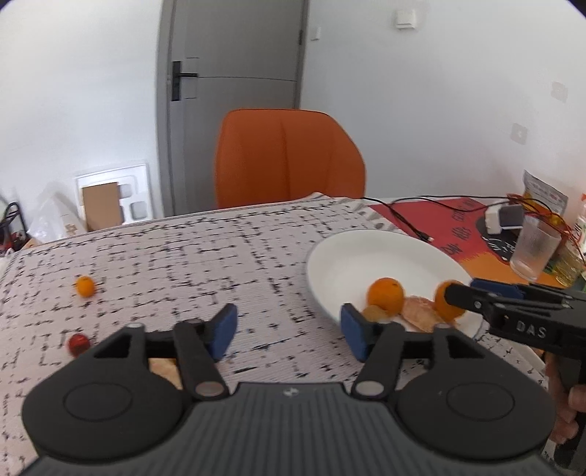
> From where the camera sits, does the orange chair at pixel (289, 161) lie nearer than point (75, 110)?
yes
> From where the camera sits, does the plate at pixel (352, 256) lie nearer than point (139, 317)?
no
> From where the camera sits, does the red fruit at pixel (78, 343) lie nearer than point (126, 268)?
yes
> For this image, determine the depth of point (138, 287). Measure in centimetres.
27.1 cm
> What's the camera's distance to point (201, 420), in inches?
1.8 in
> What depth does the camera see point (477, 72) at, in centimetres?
58.1 cm
